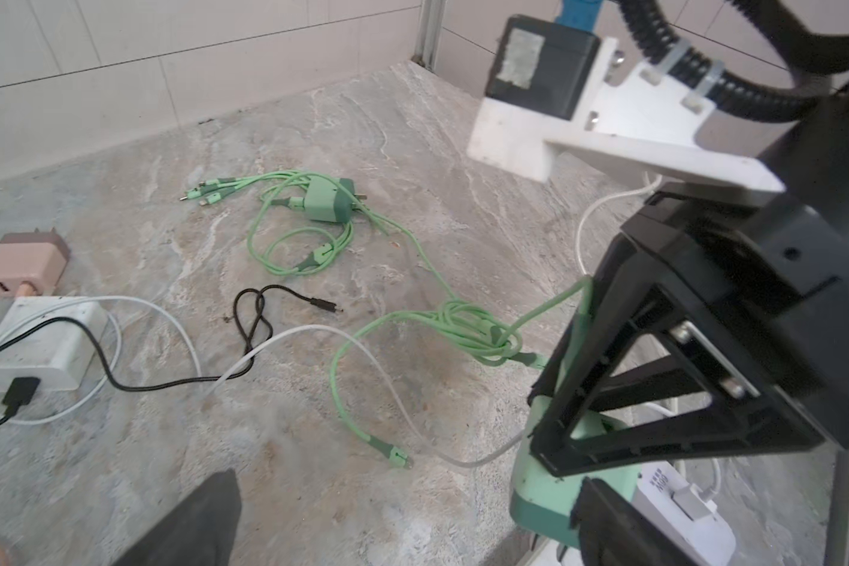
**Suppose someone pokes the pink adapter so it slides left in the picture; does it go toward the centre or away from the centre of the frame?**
away from the centre

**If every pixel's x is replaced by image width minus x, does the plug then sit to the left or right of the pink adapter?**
left

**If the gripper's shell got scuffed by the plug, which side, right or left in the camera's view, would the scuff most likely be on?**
right

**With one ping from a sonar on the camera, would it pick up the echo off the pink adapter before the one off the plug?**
no

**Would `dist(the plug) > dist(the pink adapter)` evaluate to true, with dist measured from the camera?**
no

